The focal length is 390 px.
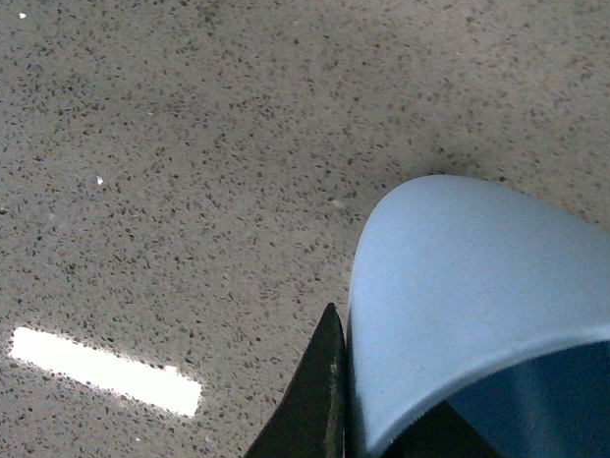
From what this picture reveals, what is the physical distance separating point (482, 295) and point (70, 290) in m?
0.188

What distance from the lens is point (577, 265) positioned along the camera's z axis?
63 millimetres

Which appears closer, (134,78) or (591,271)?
(591,271)

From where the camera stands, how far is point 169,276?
0.182 m

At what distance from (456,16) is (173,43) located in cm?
12.8

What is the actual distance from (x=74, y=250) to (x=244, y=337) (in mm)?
91

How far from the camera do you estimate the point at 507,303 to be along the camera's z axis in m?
0.060

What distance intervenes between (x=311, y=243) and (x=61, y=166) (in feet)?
0.408

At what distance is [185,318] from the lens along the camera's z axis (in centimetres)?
18.2

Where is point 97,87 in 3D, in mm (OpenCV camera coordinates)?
(-97, -66, 184)

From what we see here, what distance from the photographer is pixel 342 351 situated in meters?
0.079

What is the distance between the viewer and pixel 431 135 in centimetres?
17.2

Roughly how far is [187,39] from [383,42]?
8.9 centimetres

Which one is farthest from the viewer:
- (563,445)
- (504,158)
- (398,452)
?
(504,158)

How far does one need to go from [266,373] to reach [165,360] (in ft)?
0.159

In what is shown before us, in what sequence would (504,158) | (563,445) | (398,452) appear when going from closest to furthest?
1. (398,452)
2. (563,445)
3. (504,158)

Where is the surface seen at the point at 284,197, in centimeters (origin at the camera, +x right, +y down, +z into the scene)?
(-0.9, -1.4, 17.8)

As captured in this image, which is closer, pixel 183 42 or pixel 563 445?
pixel 563 445

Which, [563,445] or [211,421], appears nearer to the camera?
[563,445]

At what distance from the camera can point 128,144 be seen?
18.3 cm

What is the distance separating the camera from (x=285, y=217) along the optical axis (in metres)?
0.178

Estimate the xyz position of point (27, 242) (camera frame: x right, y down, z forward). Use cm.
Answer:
(-13.3, 0.6, 18.8)

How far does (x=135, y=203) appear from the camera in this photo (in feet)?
0.600
